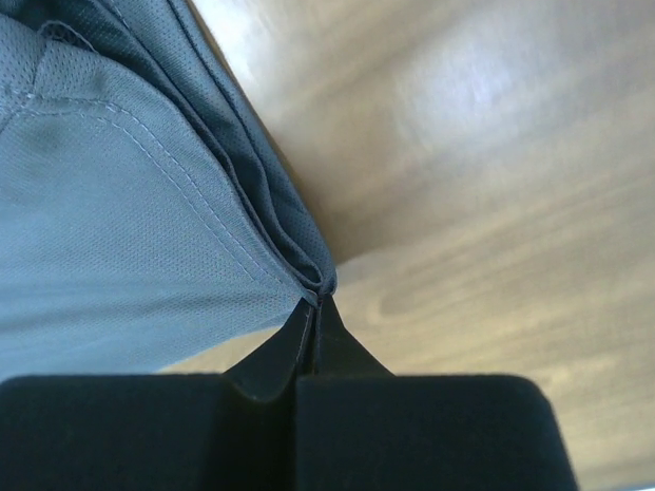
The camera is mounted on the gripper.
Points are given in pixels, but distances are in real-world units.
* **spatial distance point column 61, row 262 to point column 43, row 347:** 57 mm
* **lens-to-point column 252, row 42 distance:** 122 mm
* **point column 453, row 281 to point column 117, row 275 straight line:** 140 mm
